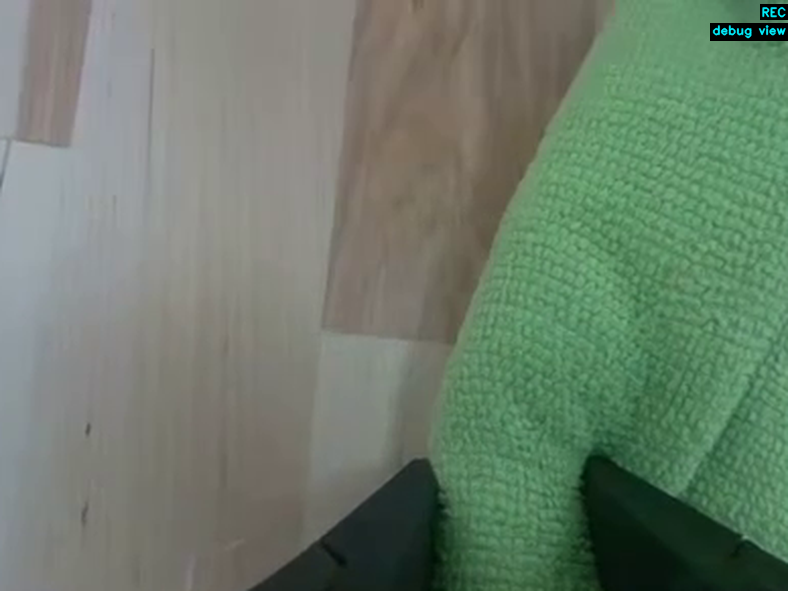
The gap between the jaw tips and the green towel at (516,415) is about 2.0 cm.
